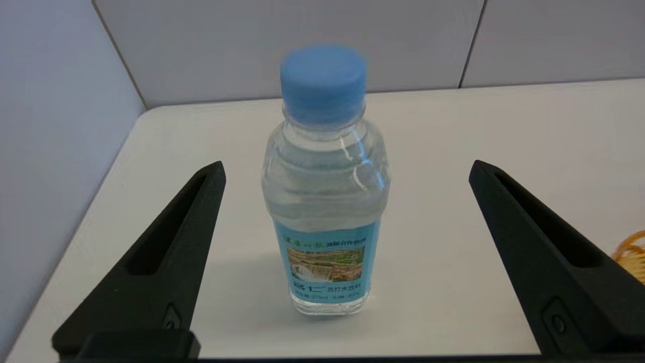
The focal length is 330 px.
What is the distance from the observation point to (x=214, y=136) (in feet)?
1.216

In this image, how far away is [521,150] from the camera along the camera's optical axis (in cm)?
34.6

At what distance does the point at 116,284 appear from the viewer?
0.069 m

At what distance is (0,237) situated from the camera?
0.221 m

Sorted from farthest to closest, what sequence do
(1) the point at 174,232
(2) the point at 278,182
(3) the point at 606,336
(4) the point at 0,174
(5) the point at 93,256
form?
(5) the point at 93,256, (4) the point at 0,174, (2) the point at 278,182, (1) the point at 174,232, (3) the point at 606,336

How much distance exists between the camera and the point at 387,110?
1.315ft

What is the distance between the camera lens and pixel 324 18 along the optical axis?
1.161 ft

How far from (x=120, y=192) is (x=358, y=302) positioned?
25.4 centimetres

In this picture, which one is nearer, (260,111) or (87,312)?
(87,312)

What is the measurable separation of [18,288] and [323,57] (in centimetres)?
27.4

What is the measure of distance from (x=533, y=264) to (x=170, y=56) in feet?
1.343

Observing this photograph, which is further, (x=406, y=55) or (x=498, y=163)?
(x=406, y=55)

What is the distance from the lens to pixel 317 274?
0.593 feet

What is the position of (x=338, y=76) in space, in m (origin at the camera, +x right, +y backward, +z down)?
(0.004, -0.117, -0.039)

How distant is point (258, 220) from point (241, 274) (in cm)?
5.3

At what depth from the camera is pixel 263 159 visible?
34.4 centimetres

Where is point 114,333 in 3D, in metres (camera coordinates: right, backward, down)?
(-0.038, -0.058, 0.027)

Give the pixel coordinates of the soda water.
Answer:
(326, 201)
